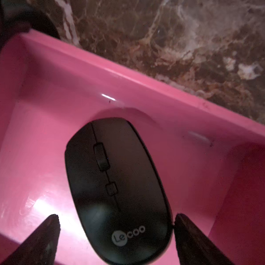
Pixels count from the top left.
In the gripper's camera frame, the direction toward the black mouse at [111, 174] is up.
In the plane perpendicular to the gripper's axis, the tool must move to align with the pink drawer at [158, 92] by 0.9 in to the right and 2.8 in up.
